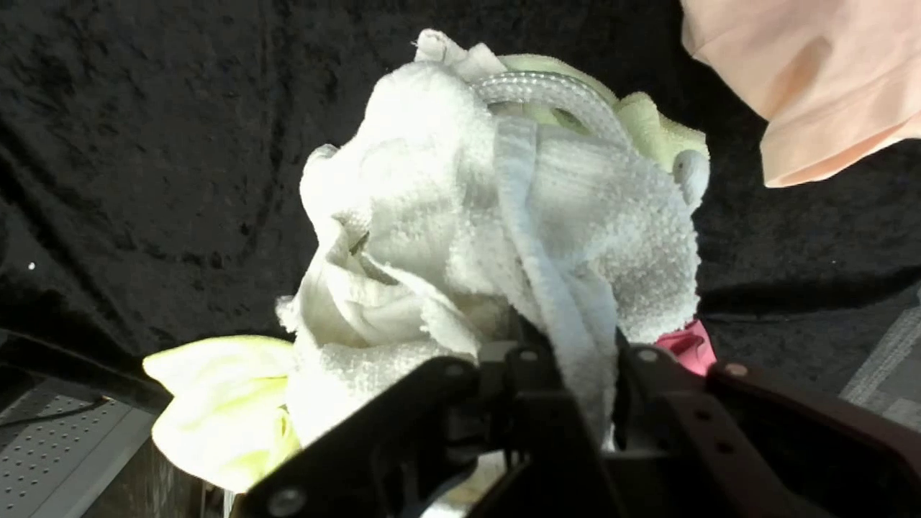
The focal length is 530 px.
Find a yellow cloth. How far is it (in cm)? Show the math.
Location: (221, 432)
Edges: (217, 338), (227, 489)
Size in pixels = sqrt((227 - 217)^2 + (489 - 338)^2) = 151 px
Physical size ≈ 11.3 cm
Distance from the camera = focal length * physical size / size in pixels = 530 * 11.3 / 151 = 39.7 cm
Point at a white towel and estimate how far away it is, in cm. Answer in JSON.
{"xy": [493, 224], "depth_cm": 15.7}
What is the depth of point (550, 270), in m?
0.144
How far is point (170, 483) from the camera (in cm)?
148.1
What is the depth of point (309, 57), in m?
0.307
